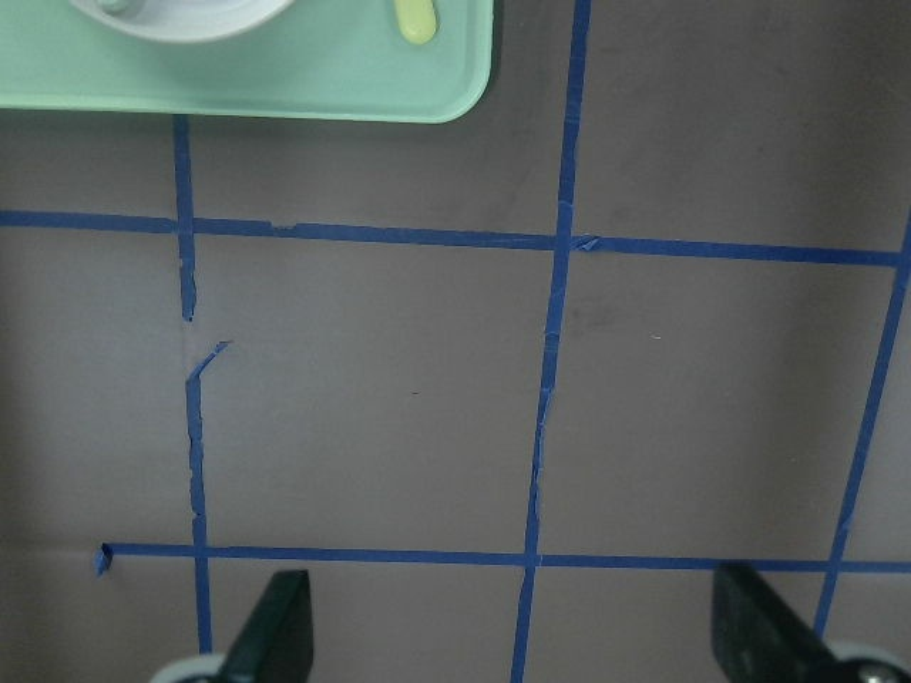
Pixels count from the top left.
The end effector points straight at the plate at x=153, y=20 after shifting 195 mm left and 224 mm up.
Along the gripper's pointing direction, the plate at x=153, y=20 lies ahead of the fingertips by 251 mm.
